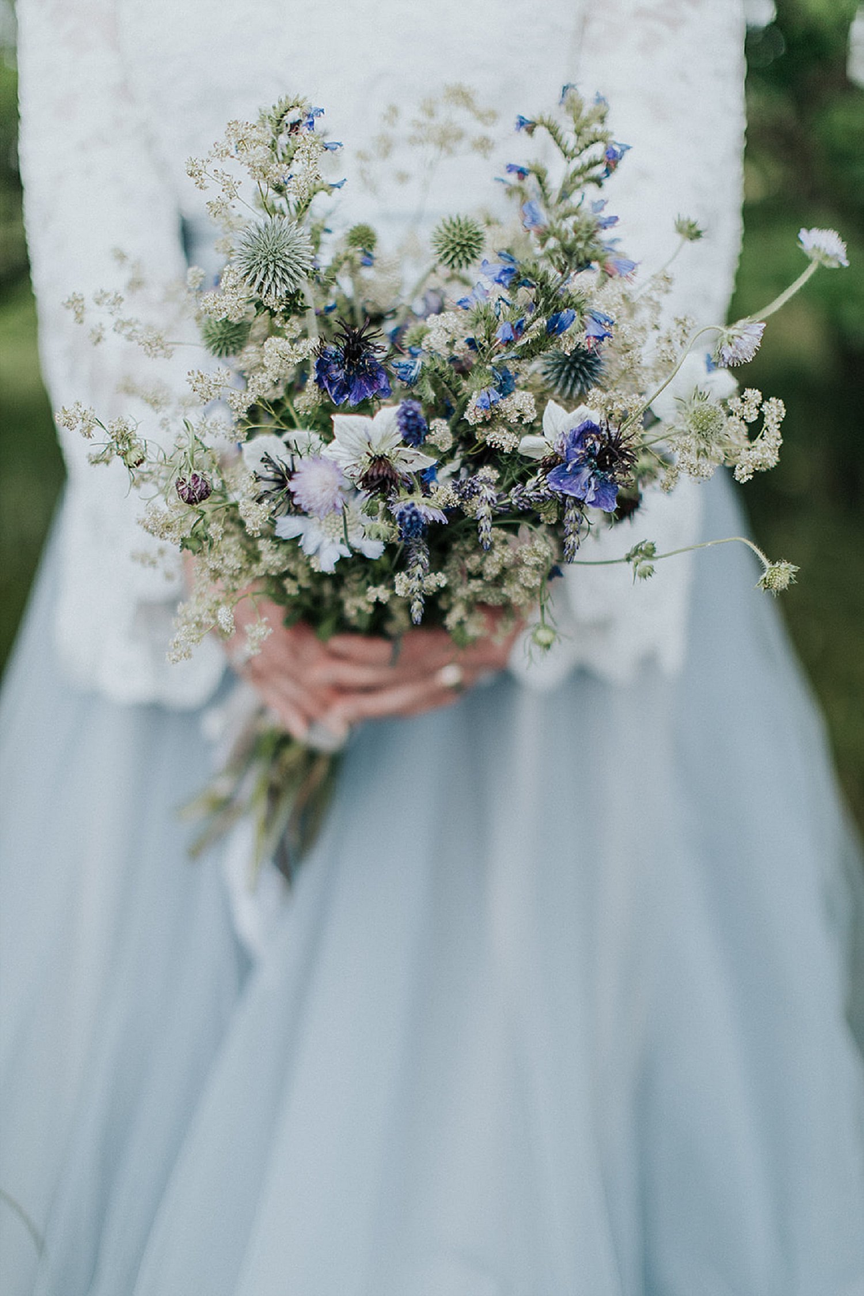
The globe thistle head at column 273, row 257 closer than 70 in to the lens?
Yes.
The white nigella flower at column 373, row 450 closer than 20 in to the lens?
No.
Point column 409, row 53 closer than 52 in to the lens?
Yes.
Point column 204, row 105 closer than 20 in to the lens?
No.
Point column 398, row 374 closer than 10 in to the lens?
No.
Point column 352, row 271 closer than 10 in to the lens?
No.
